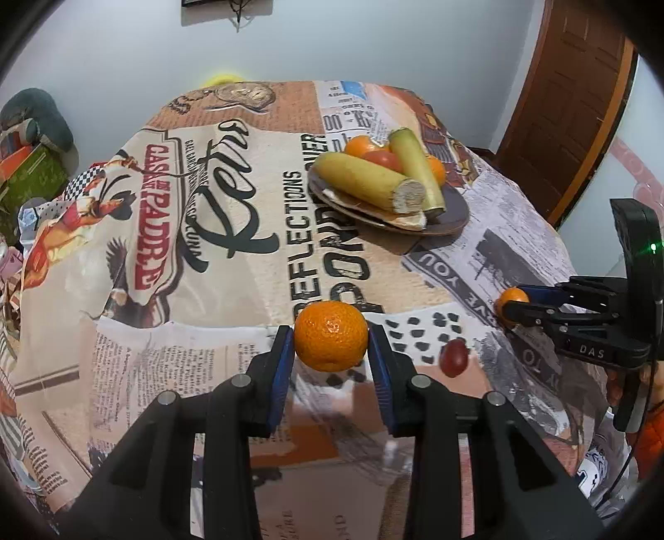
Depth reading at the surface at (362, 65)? 103.7 centimetres
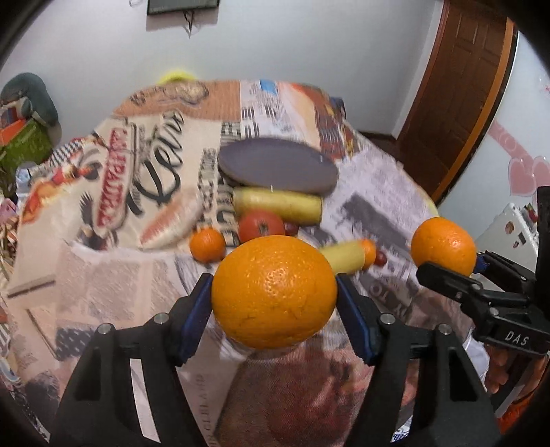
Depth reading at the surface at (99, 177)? 23.2 centimetres
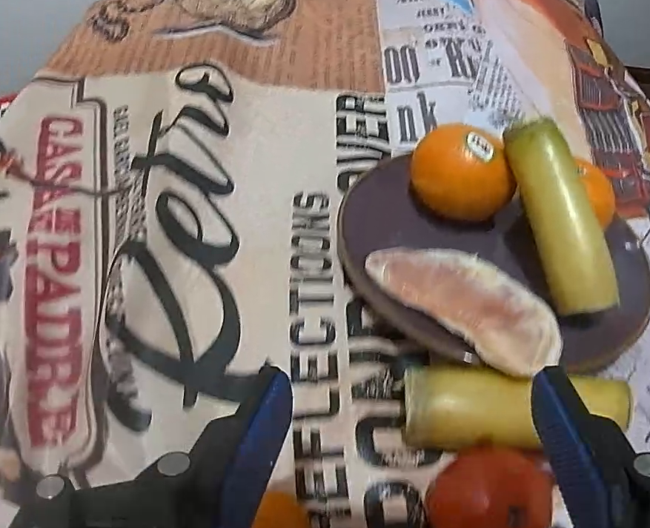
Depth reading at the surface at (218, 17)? 38.1 centimetres
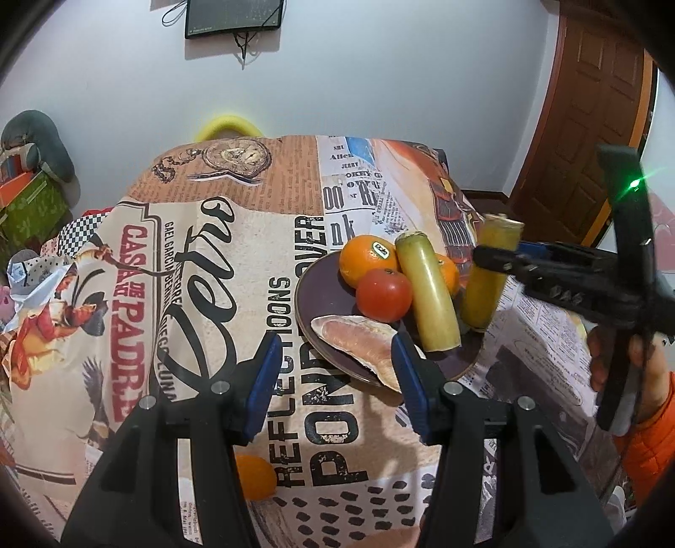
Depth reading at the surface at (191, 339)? 20.2 centimetres
